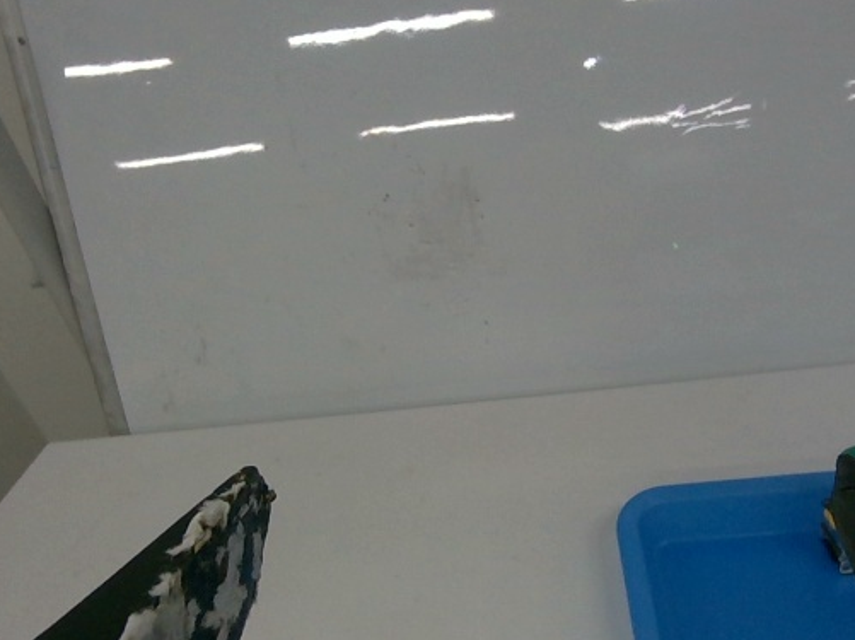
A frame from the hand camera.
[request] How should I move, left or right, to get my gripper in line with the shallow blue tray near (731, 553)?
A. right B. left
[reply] A.
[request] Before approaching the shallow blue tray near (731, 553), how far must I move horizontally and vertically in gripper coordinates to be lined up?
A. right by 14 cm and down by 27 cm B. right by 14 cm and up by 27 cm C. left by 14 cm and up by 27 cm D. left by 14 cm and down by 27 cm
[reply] A.
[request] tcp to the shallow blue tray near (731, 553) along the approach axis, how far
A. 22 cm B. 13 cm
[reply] A.
